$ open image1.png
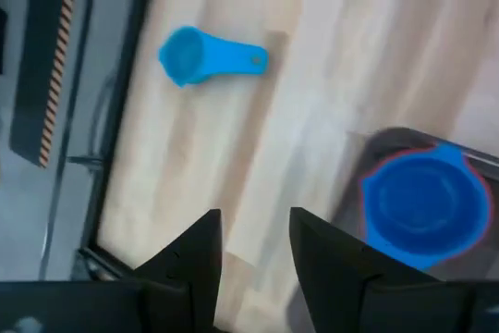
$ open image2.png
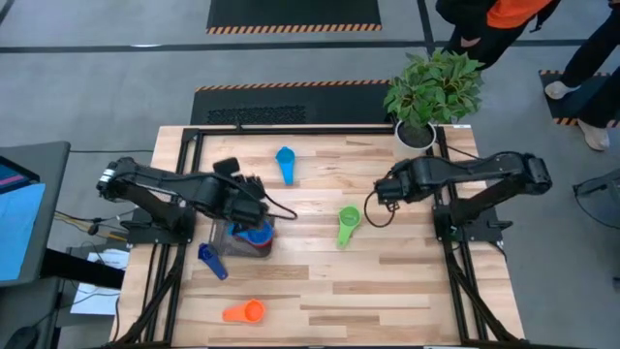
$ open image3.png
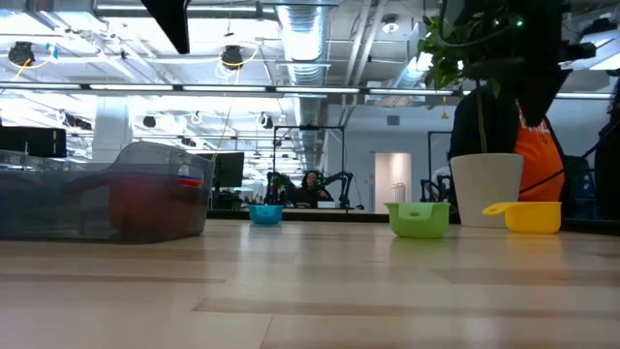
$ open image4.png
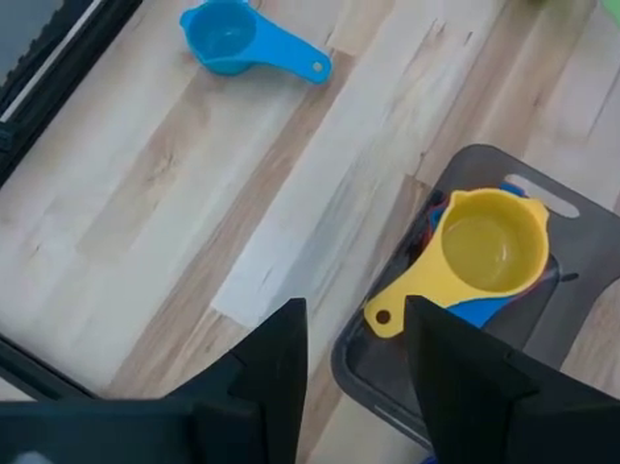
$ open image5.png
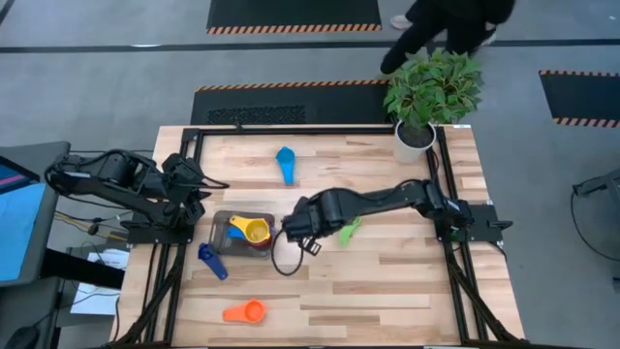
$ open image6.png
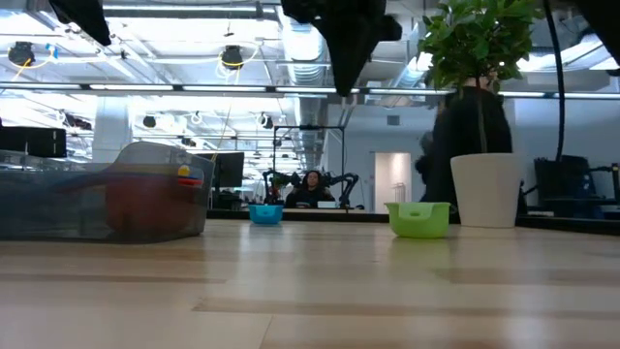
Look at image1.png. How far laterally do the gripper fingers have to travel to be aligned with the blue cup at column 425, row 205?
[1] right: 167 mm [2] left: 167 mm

1

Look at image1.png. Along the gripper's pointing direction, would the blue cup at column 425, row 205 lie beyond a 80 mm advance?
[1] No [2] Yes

2

